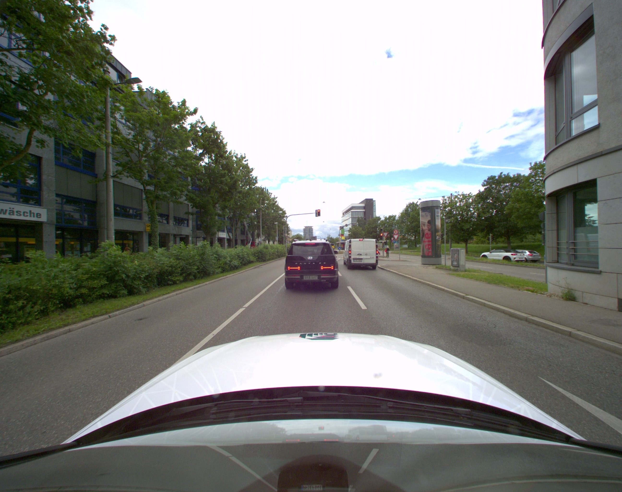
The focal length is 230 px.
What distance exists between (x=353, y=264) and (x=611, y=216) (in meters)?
10.3

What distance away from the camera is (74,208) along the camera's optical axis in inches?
613

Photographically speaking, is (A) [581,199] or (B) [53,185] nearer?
(A) [581,199]

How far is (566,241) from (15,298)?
40.8 ft

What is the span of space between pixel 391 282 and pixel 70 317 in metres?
9.47

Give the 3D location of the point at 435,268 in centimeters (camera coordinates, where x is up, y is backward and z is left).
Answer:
(-138, -1370, -709)

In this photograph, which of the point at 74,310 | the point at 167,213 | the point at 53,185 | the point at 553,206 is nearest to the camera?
the point at 74,310

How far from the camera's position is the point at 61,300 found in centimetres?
521

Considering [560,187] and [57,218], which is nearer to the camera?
[560,187]

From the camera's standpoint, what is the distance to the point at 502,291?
6885 millimetres

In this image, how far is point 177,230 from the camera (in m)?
26.0

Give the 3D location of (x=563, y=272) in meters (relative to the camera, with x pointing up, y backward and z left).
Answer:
(-0.69, -5.90, -6.28)

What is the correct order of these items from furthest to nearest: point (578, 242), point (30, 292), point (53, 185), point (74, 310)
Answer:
point (53, 185)
point (578, 242)
point (74, 310)
point (30, 292)

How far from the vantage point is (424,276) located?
1046 centimetres

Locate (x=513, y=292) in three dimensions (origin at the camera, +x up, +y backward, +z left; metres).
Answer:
(-1.34, -6.57, -5.61)

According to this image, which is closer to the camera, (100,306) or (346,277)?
(100,306)

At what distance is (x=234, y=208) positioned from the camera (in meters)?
31.2

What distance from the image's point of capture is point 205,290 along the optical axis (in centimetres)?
884

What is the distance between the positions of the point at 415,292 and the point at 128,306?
8.22 meters

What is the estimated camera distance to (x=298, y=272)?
24.6 ft

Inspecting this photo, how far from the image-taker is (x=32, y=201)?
1273 cm

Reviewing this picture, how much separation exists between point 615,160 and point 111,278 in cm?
1227

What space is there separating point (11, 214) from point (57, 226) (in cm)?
302
